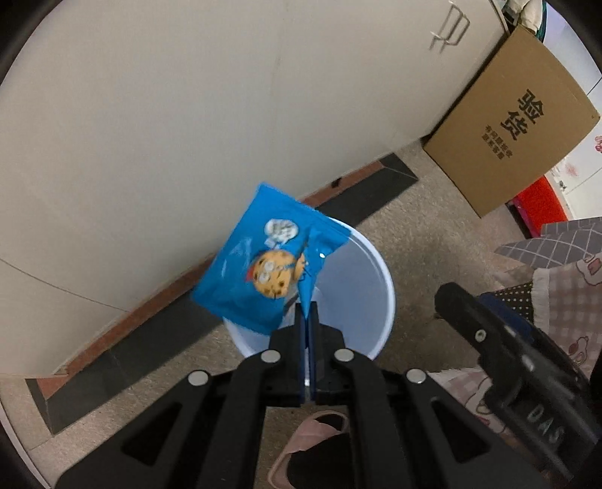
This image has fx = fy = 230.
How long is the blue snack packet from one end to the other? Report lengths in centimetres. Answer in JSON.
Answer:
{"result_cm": 8.1}
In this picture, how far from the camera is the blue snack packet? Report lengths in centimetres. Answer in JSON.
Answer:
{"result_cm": 12.9}
